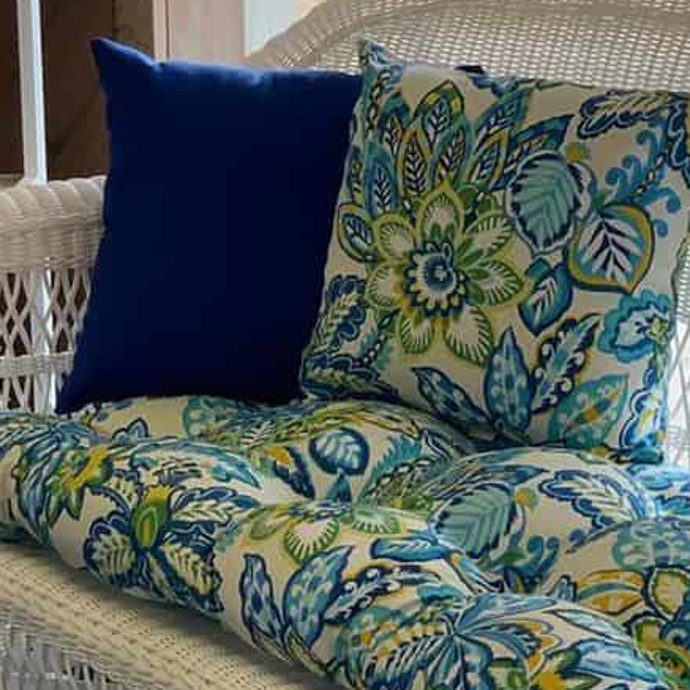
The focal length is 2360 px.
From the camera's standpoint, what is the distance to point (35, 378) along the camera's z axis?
2495 millimetres

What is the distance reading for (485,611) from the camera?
178 centimetres

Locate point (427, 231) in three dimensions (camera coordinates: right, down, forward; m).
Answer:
(0.08, -0.11, 2.20)

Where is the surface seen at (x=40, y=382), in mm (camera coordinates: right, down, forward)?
(-323, 40, 2499)

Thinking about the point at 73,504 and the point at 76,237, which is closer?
the point at 73,504

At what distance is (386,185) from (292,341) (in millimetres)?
198

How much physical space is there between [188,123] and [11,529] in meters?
0.46

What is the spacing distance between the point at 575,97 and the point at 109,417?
543 millimetres

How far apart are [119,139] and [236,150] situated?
14cm

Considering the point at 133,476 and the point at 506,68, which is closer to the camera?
the point at 133,476

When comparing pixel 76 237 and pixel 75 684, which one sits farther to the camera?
pixel 76 237

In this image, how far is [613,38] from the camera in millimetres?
2350

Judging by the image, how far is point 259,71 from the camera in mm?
2413

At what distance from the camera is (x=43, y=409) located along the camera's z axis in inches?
99.3

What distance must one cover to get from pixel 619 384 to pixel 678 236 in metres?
0.14

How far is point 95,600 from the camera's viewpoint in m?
2.04

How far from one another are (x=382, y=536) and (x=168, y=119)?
0.64m

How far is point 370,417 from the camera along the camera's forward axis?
86.3 inches

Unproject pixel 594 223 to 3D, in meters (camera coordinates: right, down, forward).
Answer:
(0.22, -0.11, 2.09)

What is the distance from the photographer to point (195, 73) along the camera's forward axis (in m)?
2.40

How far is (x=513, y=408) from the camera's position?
2.13 metres
